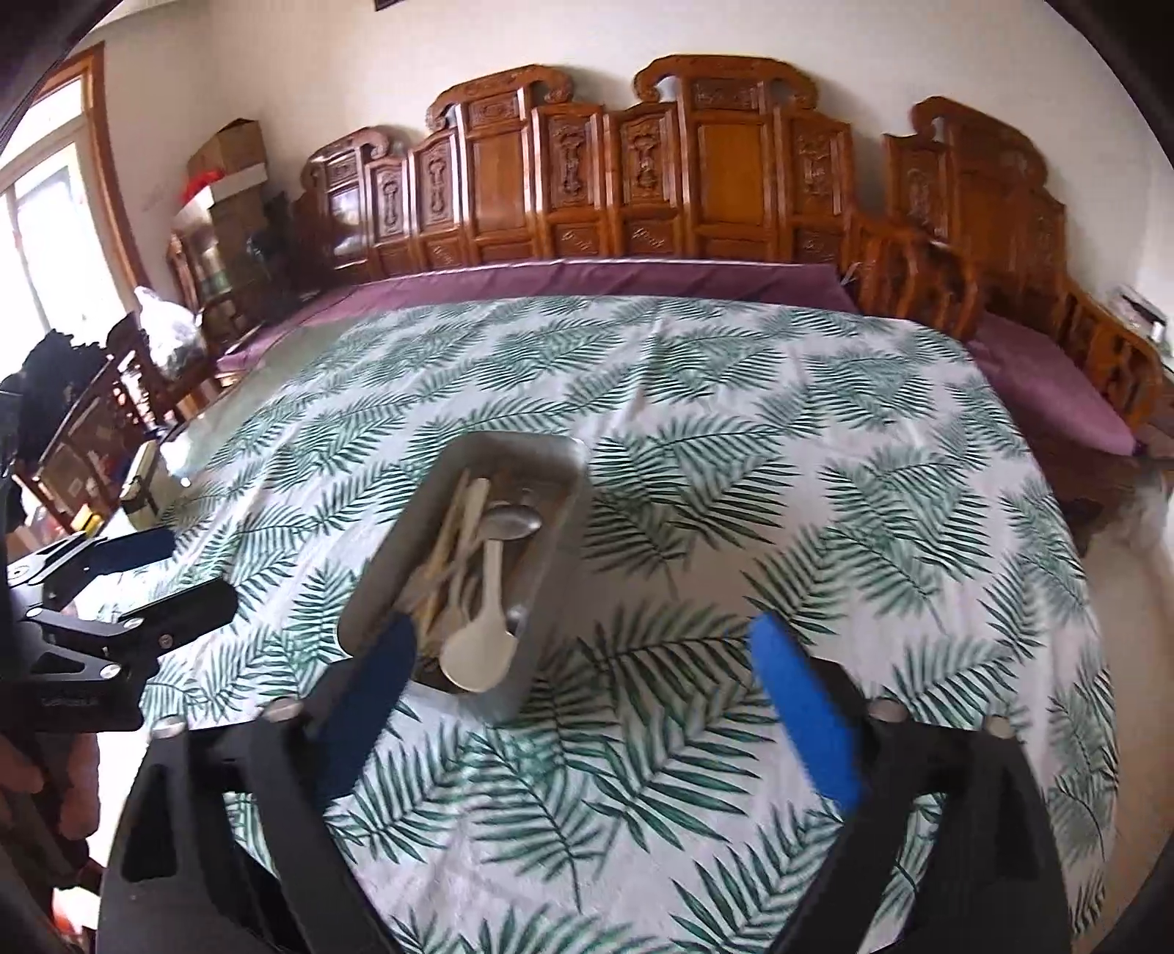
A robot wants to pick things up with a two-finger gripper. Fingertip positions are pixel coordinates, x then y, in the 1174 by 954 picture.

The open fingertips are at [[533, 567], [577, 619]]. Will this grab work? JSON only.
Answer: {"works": true}

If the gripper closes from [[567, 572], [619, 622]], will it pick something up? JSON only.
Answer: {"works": false, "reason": "finger_hits_object"}

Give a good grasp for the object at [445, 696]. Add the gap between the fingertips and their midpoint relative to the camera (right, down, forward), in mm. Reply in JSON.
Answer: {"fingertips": [[532, 577], [575, 613]], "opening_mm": 42, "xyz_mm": [-20, 63, 282]}

